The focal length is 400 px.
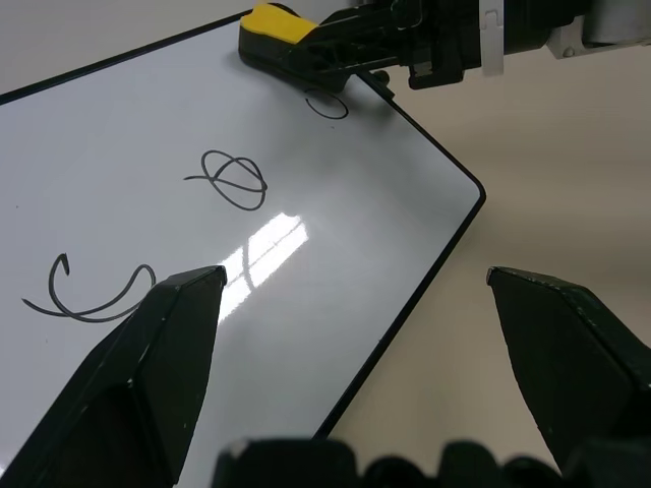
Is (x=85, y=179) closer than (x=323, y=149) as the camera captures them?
Yes

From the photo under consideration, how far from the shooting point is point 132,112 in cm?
19.2

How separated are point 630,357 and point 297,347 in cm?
12.7

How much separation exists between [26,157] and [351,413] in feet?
0.567

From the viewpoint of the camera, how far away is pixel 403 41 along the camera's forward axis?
0.618ft

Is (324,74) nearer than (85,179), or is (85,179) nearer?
(85,179)

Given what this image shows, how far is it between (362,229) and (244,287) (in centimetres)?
7.2

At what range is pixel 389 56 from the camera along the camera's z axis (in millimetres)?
196

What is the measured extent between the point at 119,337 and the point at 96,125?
0.154 meters

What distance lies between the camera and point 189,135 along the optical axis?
0.199 m

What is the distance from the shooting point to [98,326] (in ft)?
0.481

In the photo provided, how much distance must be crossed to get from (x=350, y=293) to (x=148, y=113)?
13.3 centimetres

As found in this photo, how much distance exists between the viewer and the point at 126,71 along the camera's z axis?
20.2 centimetres

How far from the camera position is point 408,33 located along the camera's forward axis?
18.5 centimetres

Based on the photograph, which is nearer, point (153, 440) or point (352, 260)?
point (153, 440)

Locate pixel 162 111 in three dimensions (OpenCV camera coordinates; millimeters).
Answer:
(-82, -69, 199)

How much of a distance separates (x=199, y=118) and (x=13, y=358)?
0.133 metres

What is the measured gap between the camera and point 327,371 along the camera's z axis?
6.74 inches

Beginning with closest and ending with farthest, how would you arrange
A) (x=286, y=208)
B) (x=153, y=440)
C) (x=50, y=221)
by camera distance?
(x=153, y=440) → (x=50, y=221) → (x=286, y=208)

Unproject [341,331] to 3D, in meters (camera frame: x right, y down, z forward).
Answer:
(0.007, 0.038, 0.182)

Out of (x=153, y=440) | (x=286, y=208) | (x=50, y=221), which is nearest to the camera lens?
(x=153, y=440)

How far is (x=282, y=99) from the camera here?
23.4 cm

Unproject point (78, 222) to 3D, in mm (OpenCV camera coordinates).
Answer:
(-100, -10, 160)
